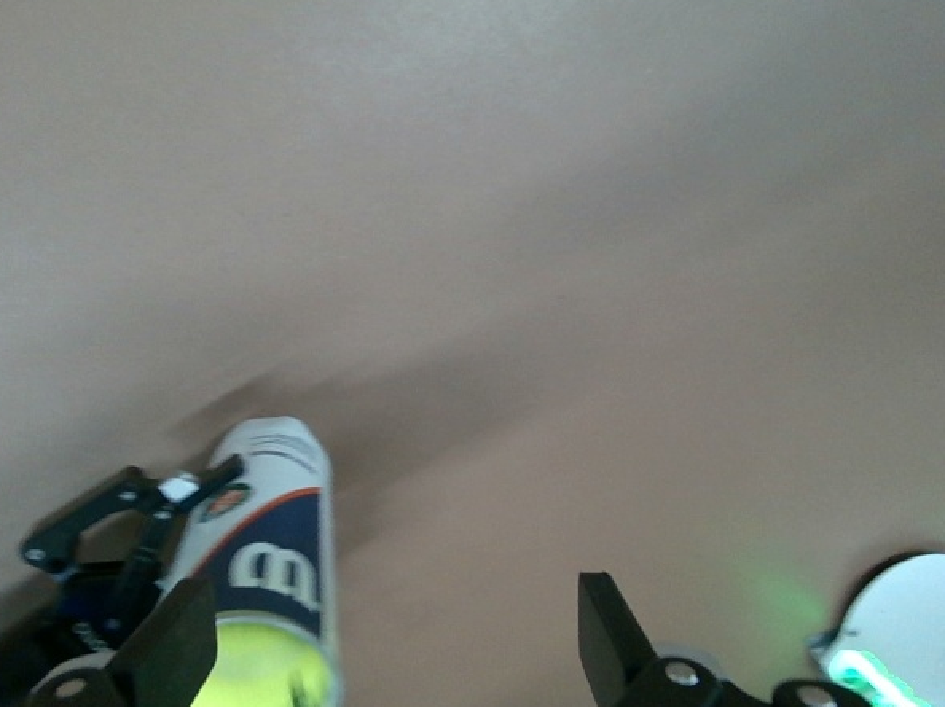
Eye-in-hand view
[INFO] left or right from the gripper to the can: left
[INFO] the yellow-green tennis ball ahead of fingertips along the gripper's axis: 2.0 inches
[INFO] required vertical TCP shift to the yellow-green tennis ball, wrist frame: down: 2.5 inches
